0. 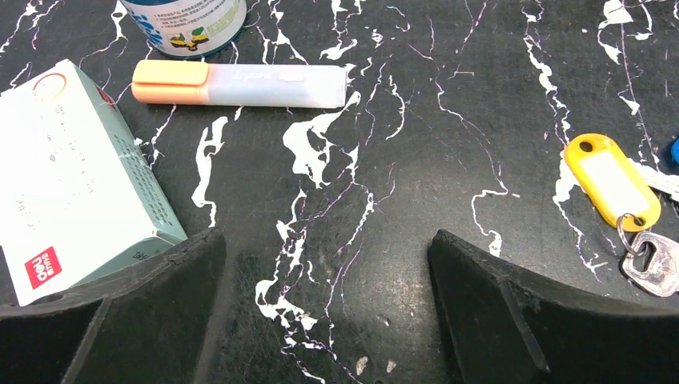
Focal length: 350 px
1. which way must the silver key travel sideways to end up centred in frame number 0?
left
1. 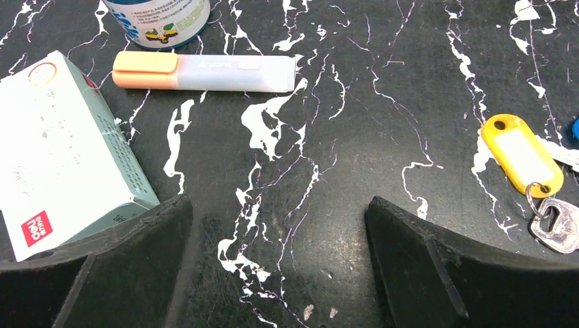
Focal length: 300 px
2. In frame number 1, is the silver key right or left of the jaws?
right
